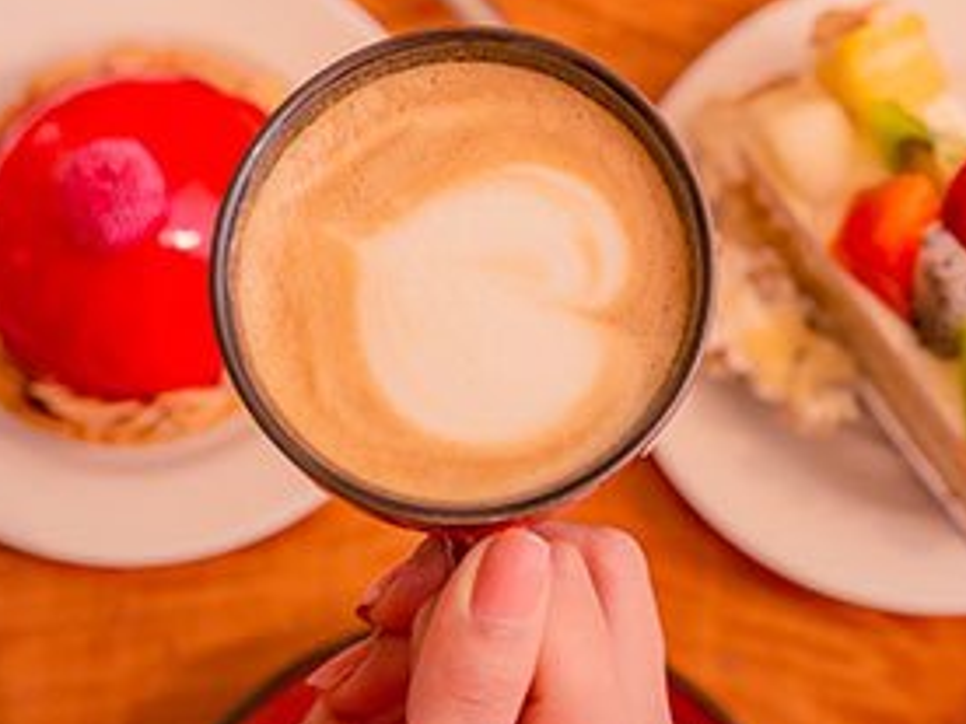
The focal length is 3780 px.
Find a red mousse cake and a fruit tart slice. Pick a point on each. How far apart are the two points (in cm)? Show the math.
Red mousse cake: at (103, 246), depth ≈ 86.4 cm
Fruit tart slice: at (922, 288), depth ≈ 86.7 cm
Offset in the image plane ≈ 18.8 cm
Depth offset = 86.7 − 86.4 = 0.3 cm
Straight-line distance = √(offset in the image plane² + depth offset²) = √(18.8² + 0.3²) = 18.8 cm
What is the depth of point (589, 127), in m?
0.774
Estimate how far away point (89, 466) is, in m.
0.887
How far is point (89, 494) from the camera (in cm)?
88.4
